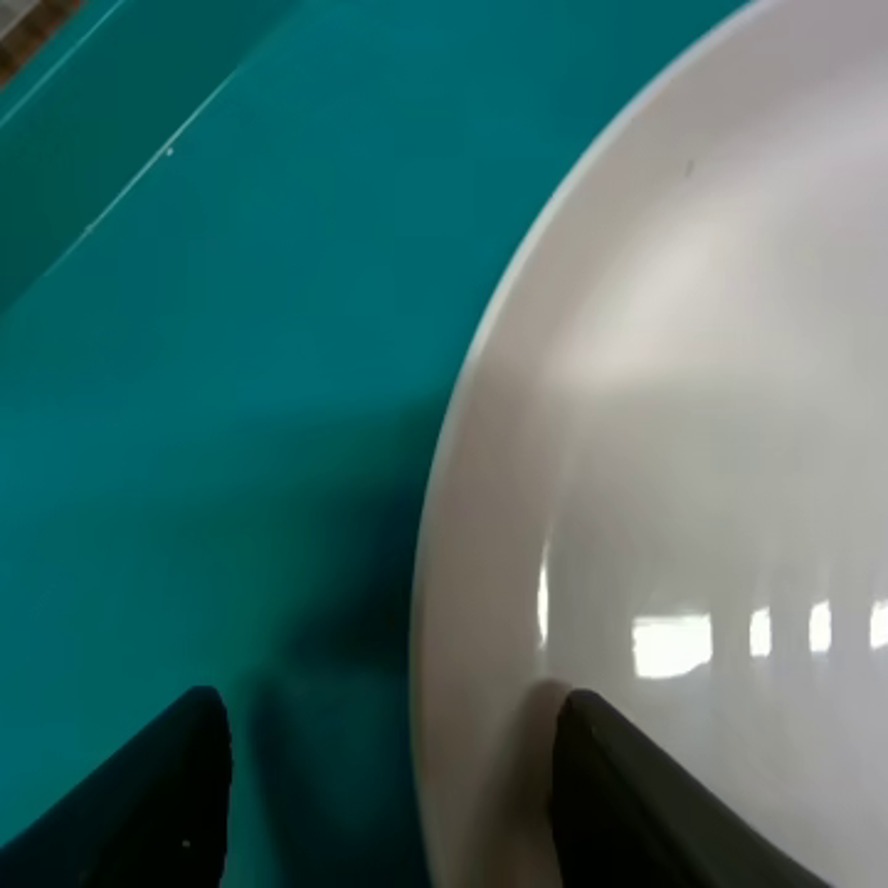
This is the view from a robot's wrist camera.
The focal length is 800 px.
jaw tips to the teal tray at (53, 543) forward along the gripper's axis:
2.7 cm.
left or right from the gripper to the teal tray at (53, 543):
Left.
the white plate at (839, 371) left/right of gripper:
Right.
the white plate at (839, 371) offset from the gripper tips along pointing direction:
2.9 cm.
